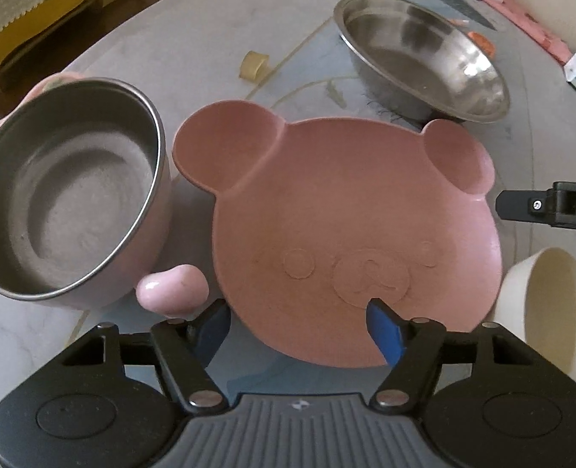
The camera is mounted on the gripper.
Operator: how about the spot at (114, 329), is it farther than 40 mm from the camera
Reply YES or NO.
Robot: YES
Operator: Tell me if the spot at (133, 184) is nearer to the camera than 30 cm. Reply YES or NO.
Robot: YES
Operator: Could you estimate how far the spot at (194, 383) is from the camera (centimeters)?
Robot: 6.6 cm.
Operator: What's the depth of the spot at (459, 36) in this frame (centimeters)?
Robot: Looks like 27.4 cm.
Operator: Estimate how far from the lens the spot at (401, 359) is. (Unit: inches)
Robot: The camera is 2.9 in from the spot at (401, 359).
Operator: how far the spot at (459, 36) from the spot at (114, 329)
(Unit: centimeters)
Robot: I'd say 40.4 cm.
